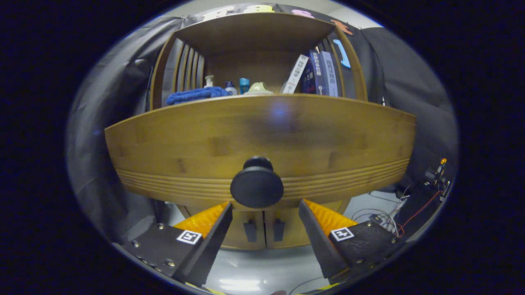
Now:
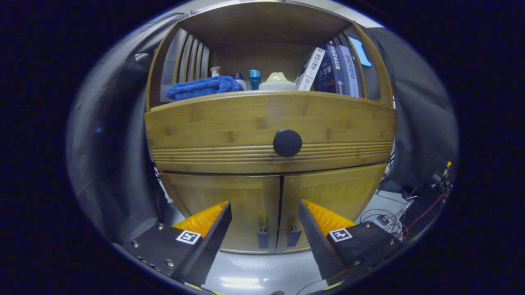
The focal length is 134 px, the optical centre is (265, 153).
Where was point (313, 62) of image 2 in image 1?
[296, 69]
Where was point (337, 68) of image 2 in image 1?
[318, 74]
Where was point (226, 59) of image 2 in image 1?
[219, 67]
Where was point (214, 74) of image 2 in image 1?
[208, 83]
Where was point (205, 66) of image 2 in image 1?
[200, 74]
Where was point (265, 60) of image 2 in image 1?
[255, 68]
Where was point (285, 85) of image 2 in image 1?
[264, 93]
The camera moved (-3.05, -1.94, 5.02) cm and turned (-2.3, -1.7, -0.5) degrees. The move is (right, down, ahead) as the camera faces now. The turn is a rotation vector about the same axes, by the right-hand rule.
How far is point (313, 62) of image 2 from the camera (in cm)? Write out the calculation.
Match in image 1: (296, 69)
Lens distortion: too large to triangulate
Depth ≈ 31.6 cm
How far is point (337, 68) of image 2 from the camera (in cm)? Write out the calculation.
Match in image 1: (318, 74)
Lens distortion: too large to triangulate
Depth ≈ 29.8 cm
